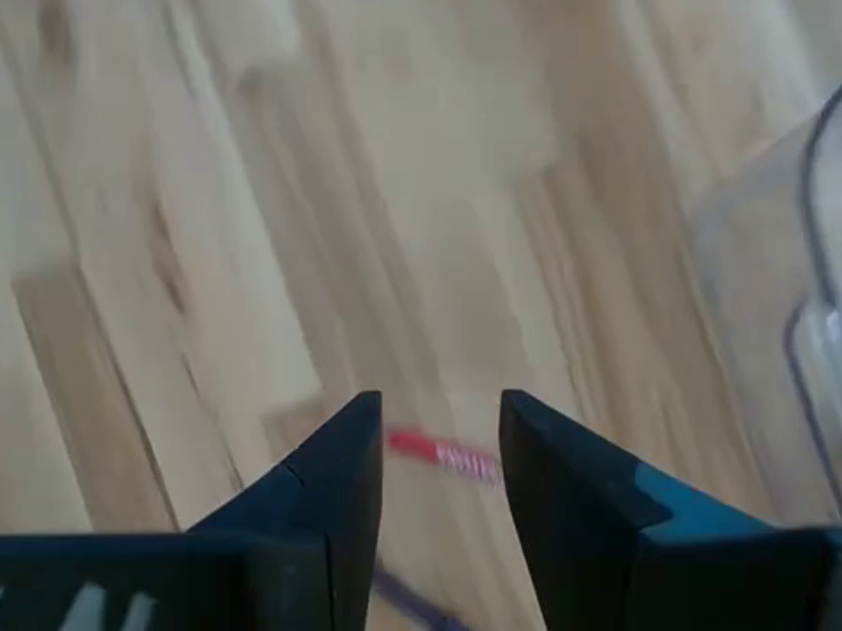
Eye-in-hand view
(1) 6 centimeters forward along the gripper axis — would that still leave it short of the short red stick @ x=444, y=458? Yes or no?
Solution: Yes.
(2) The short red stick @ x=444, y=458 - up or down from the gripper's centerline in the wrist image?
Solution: Down in the wrist-cam view.
